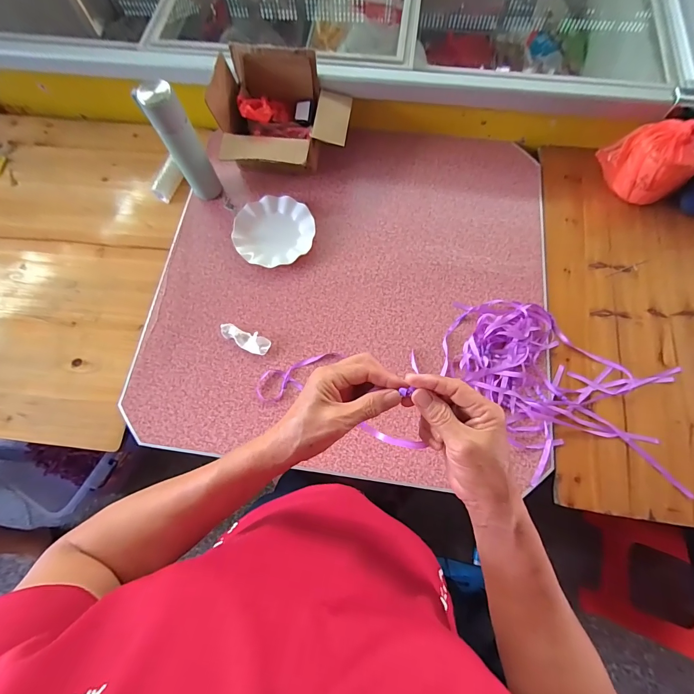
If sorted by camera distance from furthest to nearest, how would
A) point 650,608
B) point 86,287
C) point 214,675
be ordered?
point 650,608 > point 86,287 > point 214,675

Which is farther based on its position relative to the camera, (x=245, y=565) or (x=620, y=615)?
(x=620, y=615)

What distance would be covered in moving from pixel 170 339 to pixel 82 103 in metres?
0.81

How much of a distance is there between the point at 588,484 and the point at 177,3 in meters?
1.38

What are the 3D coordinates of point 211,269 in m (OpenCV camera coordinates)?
(-0.303, -0.173, 0.757)

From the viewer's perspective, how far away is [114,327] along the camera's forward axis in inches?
29.68

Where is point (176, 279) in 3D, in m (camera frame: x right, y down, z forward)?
(-0.379, -0.150, 0.752)

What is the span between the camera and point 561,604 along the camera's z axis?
0.29 m

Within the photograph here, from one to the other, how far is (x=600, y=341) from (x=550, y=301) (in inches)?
4.88

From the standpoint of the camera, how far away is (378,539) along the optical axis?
1.349ft

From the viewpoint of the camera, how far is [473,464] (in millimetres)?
289

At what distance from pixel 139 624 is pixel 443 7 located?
174.6 cm

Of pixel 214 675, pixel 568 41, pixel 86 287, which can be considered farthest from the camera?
pixel 568 41

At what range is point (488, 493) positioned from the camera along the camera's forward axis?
29.0 cm

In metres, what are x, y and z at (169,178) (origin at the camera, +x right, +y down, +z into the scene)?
(-0.427, -0.406, 0.818)

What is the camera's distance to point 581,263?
2.439ft

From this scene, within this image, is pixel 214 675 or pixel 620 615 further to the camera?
pixel 620 615

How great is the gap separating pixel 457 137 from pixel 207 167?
0.60 metres

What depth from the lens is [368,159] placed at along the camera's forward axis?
2.730 feet

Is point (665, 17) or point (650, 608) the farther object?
point (650, 608)

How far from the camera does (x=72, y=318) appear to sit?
77.2 centimetres

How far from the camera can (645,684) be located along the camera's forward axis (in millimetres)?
1054

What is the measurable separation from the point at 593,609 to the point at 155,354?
1.48 meters
